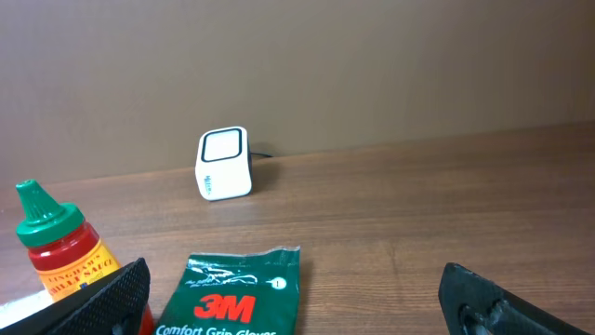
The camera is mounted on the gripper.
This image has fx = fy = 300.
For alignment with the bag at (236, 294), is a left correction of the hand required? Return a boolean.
true
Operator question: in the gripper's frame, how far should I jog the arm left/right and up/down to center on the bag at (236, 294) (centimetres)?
6.0 cm to the left, 17.4 cm down
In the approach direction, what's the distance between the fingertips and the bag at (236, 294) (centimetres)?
15.2 cm
